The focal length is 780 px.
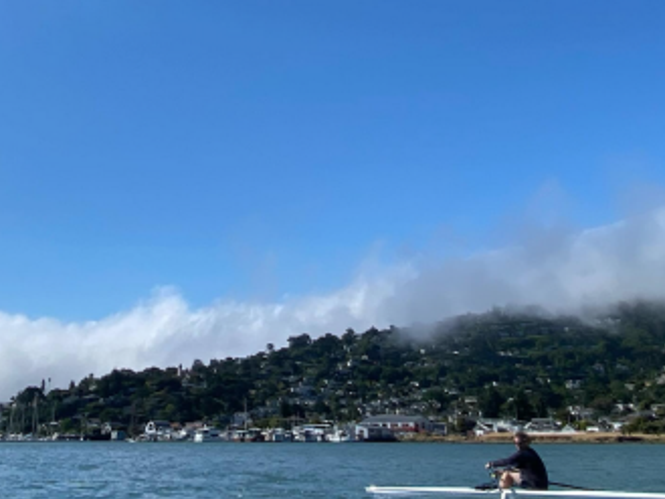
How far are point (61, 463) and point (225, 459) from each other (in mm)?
16569

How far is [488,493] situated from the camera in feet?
84.3

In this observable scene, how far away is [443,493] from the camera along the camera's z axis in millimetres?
26135

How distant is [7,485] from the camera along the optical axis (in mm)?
36535

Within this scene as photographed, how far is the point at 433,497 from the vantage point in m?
26.2

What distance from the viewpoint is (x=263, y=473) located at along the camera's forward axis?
47.9m

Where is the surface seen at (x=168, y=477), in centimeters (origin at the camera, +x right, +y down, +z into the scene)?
(-940, 1318, 4340)

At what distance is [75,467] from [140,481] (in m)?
21.4

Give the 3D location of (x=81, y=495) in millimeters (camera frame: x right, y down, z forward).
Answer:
(-10127, 10015, 30306)

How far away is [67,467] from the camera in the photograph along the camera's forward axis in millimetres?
57615

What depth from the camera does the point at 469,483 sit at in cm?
3825

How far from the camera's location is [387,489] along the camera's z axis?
2753cm

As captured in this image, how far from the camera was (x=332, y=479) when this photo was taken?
40.8 metres

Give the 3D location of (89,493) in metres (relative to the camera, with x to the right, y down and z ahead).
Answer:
(-10.14, 10.28, 31.37)
